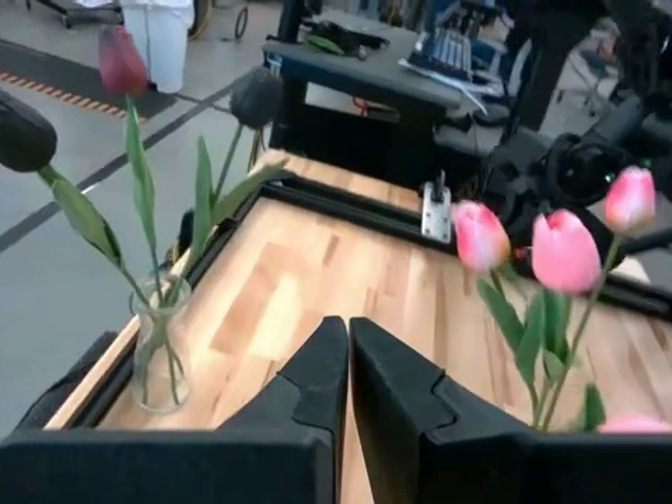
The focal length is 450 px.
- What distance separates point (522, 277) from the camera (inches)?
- 30.1 in
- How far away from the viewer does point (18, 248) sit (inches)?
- 65.0 in
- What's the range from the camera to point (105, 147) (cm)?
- 234.9 cm
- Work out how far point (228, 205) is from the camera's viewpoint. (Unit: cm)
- 36.4 cm
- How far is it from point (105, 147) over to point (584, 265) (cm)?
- 257.1 cm
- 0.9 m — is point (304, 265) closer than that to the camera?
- Yes
